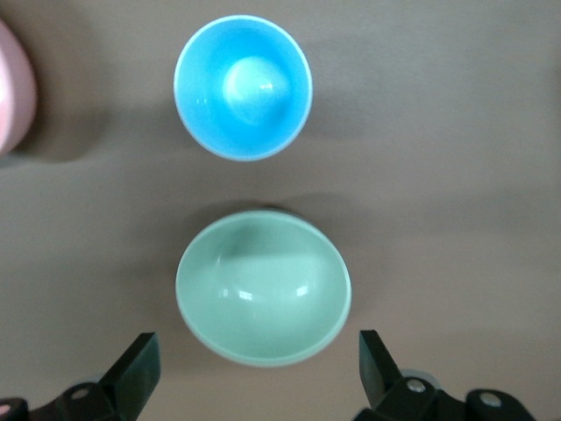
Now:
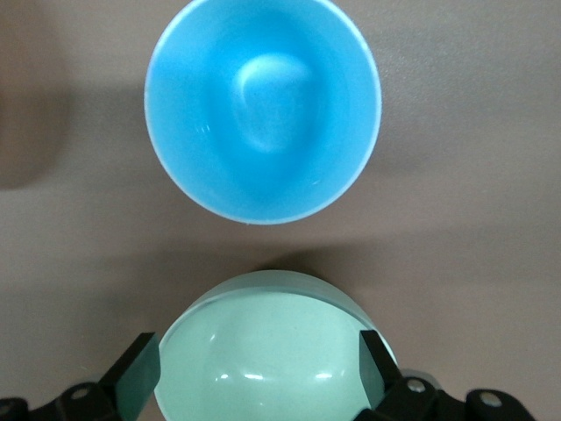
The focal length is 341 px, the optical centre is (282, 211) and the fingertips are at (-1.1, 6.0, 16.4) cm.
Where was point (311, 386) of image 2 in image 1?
[293, 299]
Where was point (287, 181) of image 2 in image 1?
[265, 142]
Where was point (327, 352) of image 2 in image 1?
[303, 270]
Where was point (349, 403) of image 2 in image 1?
[321, 314]
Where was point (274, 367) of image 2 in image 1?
[263, 285]
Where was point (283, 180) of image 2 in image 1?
[263, 142]
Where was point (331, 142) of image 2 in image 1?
[293, 114]
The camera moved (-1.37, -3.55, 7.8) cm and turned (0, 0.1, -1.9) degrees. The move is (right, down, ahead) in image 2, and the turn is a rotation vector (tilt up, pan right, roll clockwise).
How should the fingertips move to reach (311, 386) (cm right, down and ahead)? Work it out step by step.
Match in image 1: (293, 299)
Lens distortion: small
With the camera's turn undone = (293, 299) rotated by (0, -0.1, 1.9) degrees = (289, 299)
Shift in y = 299 - 386 = -87 px
Pixels from centre = 299 - 211 = 88 px
Depth = (focal length · move down - pixels from centre · move ahead) / shift = (341 · (-3.55) - 88 · 7.8) / (-87) = (-1210.55 - 686.4) / (-87) = -1896.95 / (-87) = 21.8 cm
Right of the camera = (x - centre x) · depth / focal length = (311 - 282) · 21.8 / 341 = 1.9 cm
Down from the camera = (y - centre y) · depth / focal length = (386 - 211) · 21.8 / 341 = 11.2 cm
From the fingertips = (right, down, depth) - fingertips = (1.9, 11.2, 21.8) - (-1.1, 6.0, 16.4) = (3.0, 5.2, 5.4) cm
Between the fingers? no
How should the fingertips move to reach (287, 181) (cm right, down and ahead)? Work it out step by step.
Match in image 1: (265, 142)
Lens distortion: small
With the camera's turn undone = (265, 142) rotated by (0, -0.1, 1.9) degrees = (267, 141)
Shift in y = 141 - 181 = -40 px
Pixels from centre = 141 - 211 = -70 px
Depth = (focal length · move down - pixels from centre · move ahead) / shift = (341 · (-3.55) - (-70) · 7.8) / (-40) = (-1210.55 - (-546)) / (-40) = -664.55 / (-40) = 16.6 cm
Right of the camera = (x - centre x) · depth / focal length = (287 - 282) · 16.6 / 341 = 0.2 cm
Down from the camera = (y - centre y) · depth / focal length = (181 - 211) · 16.6 / 341 = -1.5 cm
From the fingertips = (right, down, depth) - fingertips = (0.2, -1.5, 16.6) - (-1.1, 6.0, 16.4) = (1.3, -7.5, 0.2) cm
Between the fingers? no
